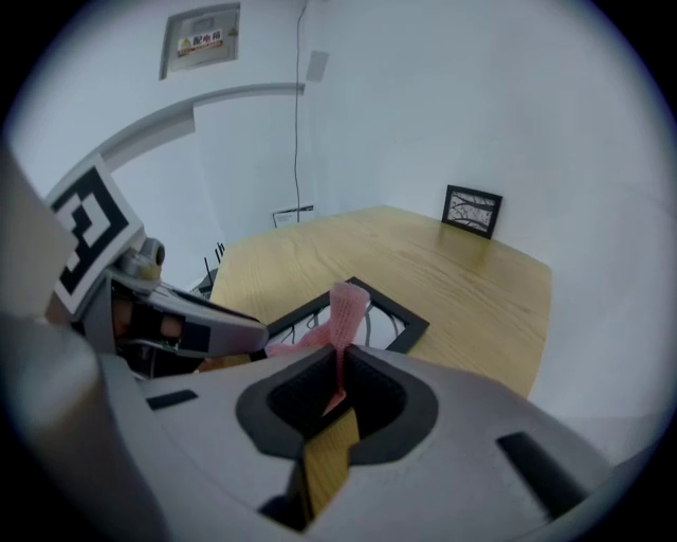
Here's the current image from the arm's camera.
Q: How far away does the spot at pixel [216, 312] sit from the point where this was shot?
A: The spot at pixel [216, 312] sits about 10.0 cm away.
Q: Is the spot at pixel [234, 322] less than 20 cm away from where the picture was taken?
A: Yep
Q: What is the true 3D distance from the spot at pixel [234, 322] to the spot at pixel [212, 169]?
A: Roughly 107.6 cm.
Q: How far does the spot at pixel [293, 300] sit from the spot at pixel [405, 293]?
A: Estimated: 14.9 cm.
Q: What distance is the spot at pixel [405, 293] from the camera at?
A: The depth is 19.9 cm.
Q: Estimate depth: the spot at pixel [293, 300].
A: It's about 20.8 cm away.
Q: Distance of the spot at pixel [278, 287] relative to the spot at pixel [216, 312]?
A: 13.3 cm
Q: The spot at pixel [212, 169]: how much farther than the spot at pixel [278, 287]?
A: Roughly 45.9 cm farther from the camera.
